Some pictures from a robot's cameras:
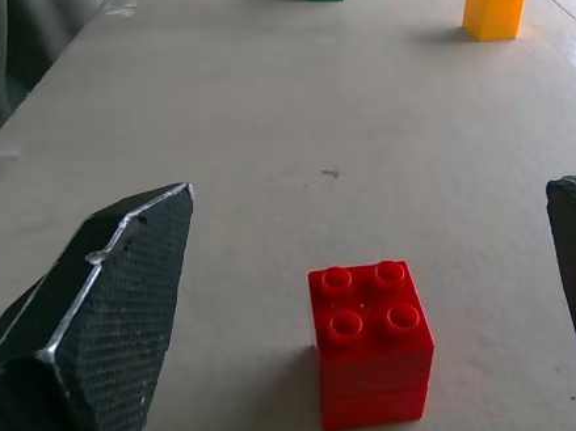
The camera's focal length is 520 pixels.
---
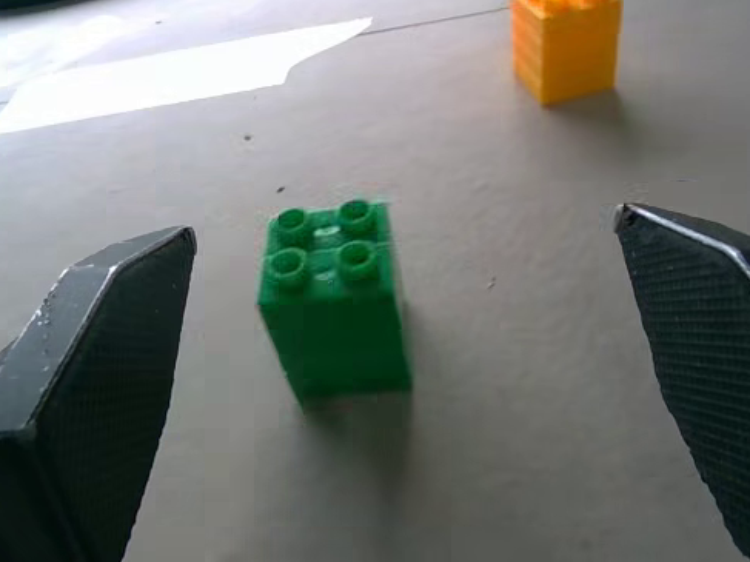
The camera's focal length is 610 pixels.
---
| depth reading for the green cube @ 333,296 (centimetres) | 12.8 |
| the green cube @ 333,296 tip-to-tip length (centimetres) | 4.6 |
